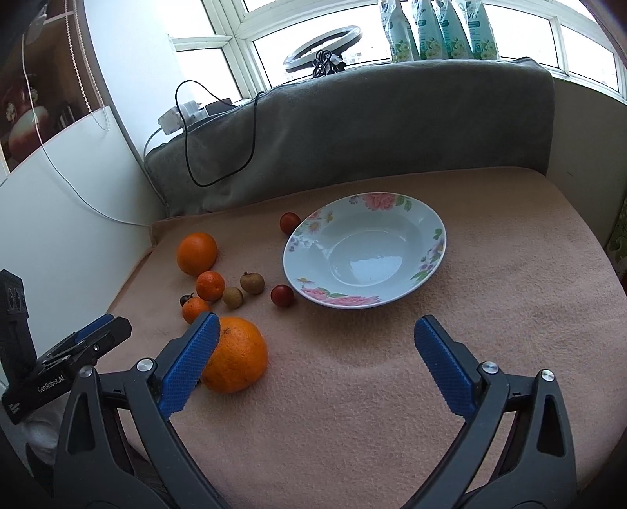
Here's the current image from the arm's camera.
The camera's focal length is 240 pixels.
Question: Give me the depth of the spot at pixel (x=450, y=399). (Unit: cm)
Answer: About 6.5 cm.

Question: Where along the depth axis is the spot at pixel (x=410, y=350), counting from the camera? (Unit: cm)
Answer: Approximately 17.3 cm.

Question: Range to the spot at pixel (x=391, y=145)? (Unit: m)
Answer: I'd estimate 0.322 m.

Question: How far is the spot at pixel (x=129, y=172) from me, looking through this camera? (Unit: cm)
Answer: Around 43.3 cm.

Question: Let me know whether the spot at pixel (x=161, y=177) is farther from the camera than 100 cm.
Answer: no

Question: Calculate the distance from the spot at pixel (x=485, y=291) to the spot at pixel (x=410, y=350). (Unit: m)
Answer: About 0.093 m, straight-line.

